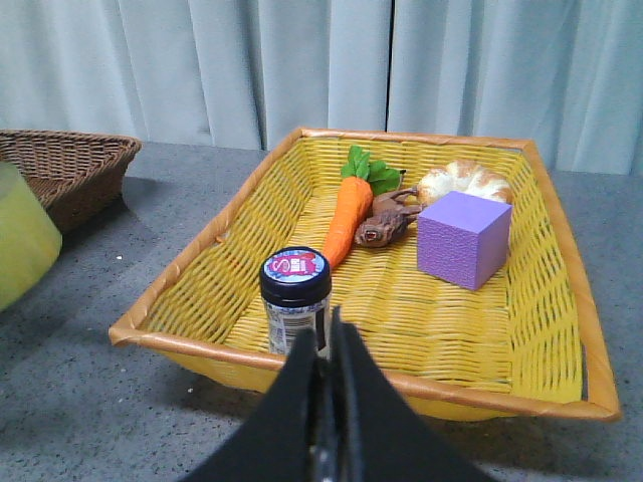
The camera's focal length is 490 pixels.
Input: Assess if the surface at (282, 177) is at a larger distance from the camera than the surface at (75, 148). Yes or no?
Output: No
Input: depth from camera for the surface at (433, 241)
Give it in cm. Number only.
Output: 43.6
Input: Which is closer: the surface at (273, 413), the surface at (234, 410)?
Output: surface at (273, 413)
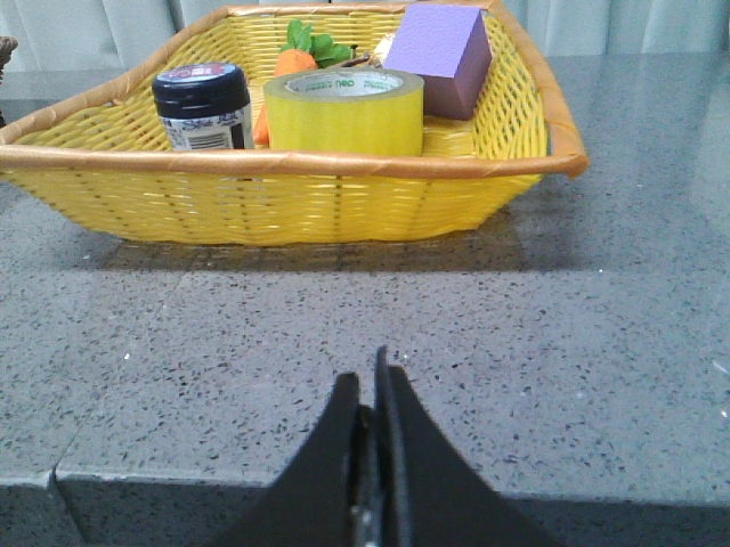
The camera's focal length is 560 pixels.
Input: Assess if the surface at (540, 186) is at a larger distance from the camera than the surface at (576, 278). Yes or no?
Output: Yes
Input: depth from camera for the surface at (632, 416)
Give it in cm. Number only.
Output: 19.6
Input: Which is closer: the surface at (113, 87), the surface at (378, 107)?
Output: surface at (378, 107)
